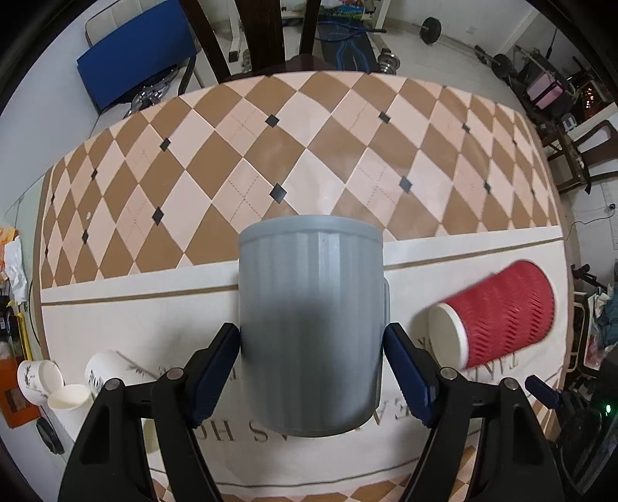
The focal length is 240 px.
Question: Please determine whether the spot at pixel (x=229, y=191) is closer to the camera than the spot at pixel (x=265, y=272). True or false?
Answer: False.

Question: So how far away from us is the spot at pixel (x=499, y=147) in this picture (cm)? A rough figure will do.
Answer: 22

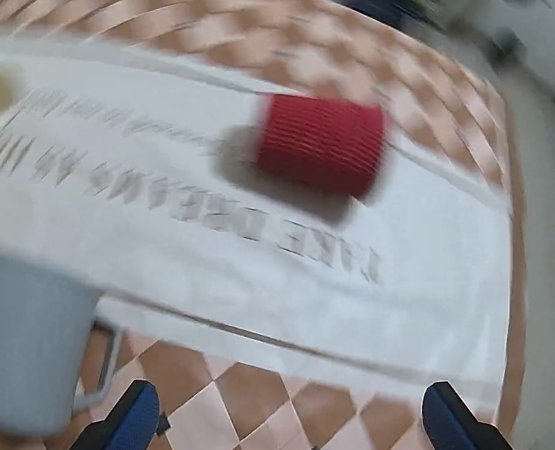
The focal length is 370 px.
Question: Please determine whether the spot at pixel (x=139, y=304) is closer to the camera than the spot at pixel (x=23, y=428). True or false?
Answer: False.

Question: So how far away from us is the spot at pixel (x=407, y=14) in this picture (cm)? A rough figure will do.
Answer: 146

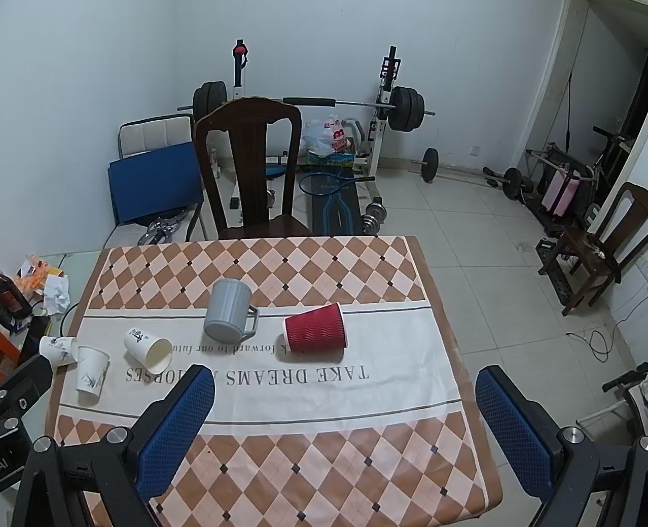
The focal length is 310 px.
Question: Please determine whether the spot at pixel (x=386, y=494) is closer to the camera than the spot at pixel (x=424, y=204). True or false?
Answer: True.

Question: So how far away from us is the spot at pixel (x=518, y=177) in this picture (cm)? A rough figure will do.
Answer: 237

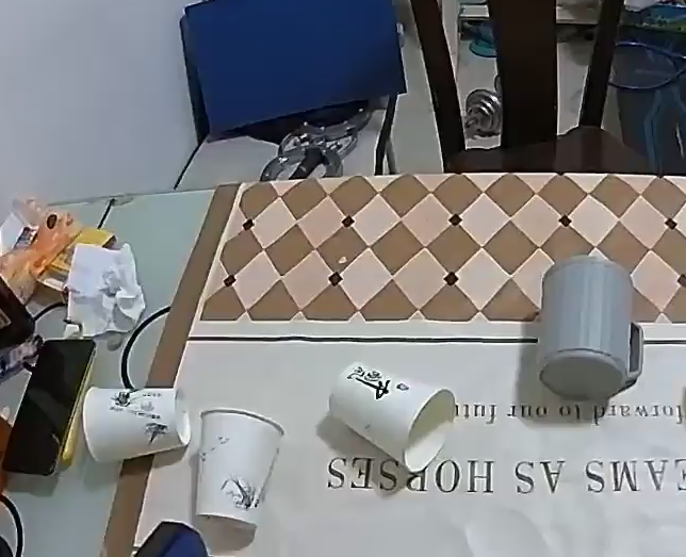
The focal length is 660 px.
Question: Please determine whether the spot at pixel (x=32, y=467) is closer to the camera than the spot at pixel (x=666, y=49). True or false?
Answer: True.

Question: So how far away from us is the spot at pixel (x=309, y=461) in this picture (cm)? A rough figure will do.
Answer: 55

